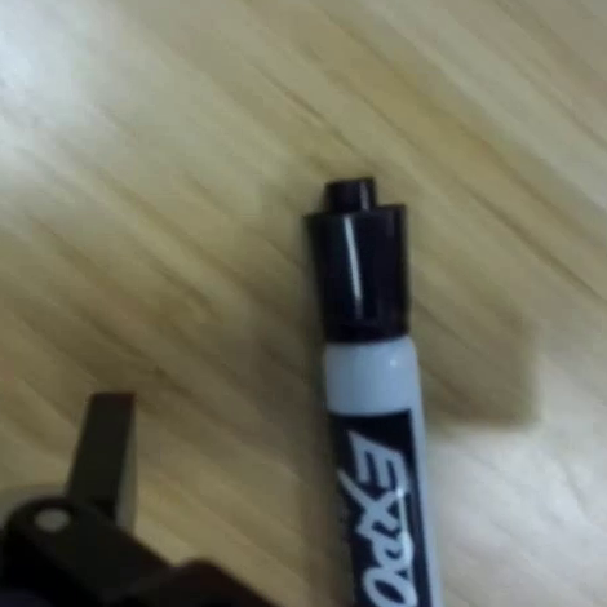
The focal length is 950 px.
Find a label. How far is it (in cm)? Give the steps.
Position in the image: (379, 478)
Edge pixels: (343, 527), (423, 518)
Span in pixels = sqrt((423 - 343)^2 + (527 - 518)^2) = 81 px
Actual span: about 1.4 cm
Distance from the camera = focal length * actual span / span in pixels = 950 * 1.4 / 81 = 16.4 cm
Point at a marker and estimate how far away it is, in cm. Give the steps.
Position in the image: (360, 267)
Edge pixels: (328, 411), (422, 402)
Span in pixels = sqrt((422 - 328)^2 + (411 - 402)^2) = 94 px
Actual span: about 1.6 cm
Distance from the camera = focal length * actual span / span in pixels = 950 * 1.6 / 94 = 16.2 cm
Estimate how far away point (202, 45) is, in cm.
16.7
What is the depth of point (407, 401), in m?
0.161
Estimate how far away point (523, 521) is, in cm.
18.7
